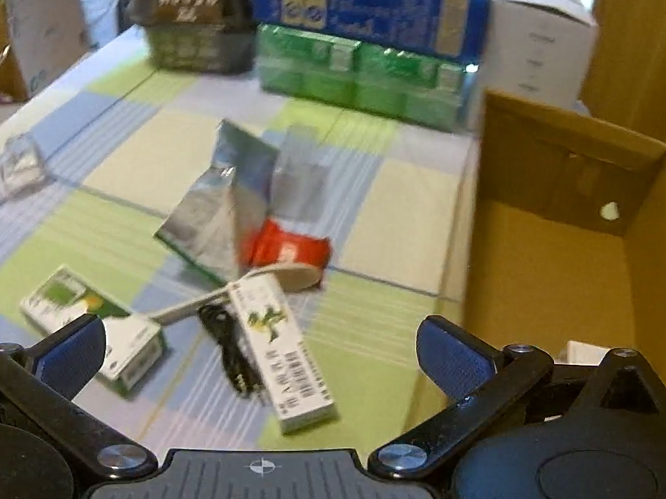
How far off is the long white carton seen at x=284, y=356 from the open cardboard box seen at x=588, y=253? Use centimetres. 32.9
How far off is the counter seen at x=109, y=172 from the stacked cartons seen at x=365, y=18? Use centimetres. 33.2
How far off is the red packet seen at x=288, y=250 from the green-and-white box seen at x=126, y=344? Use centimetres. 15.5
the counter seen at x=109, y=172 vs the red packet seen at x=288, y=250, which is further away counter
